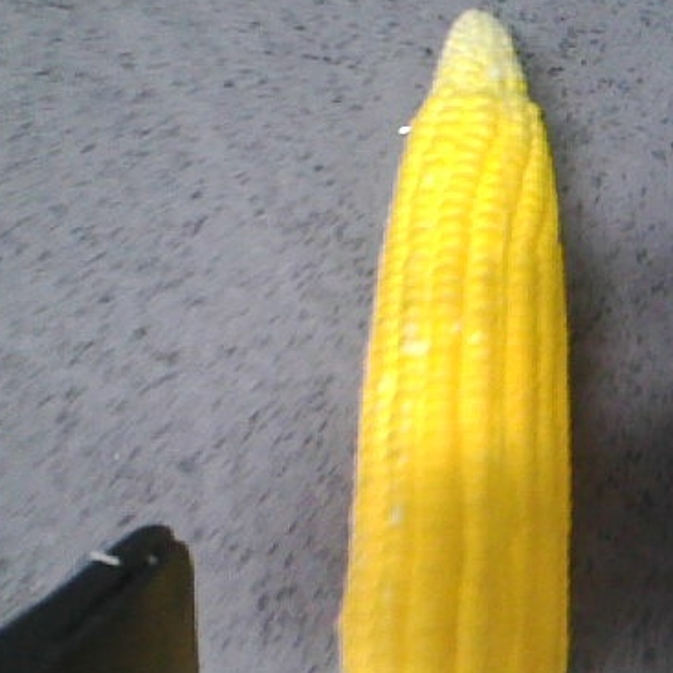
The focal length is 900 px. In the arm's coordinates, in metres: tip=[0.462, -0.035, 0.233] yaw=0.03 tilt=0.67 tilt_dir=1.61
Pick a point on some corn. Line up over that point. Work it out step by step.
Corn: pixel (455, 602)
Spot straight below the gripper: (492, 602)
Error right in the picture ≈ -0.007 m
Error up in the picture ≈ 0.000 m
Picture right, in the arm's axes = (cos(yaw), sin(yaw)) = (cos(0.03), sin(0.03)) = (1.000, 0.030)
Picture up, in the arm's axes = (-sin(yaw), cos(yaw)) = (-0.030, 1.000)
Move = error right * picture right + error up * picture up = -0.007 * (1.000, 0.030) + 0.000 * (-0.030, 1.000) = (-0.007, 0.000) m
Goal = tip + move = (0.462, -0.035) + (-0.007, 0.000) = (0.455, -0.035) m
Length of the move = sqrt((-0.007)^2 + 0.000^2) = 0.007 m
Lined up already (within 0.02 m)? 0.007 < 0.02, so yes
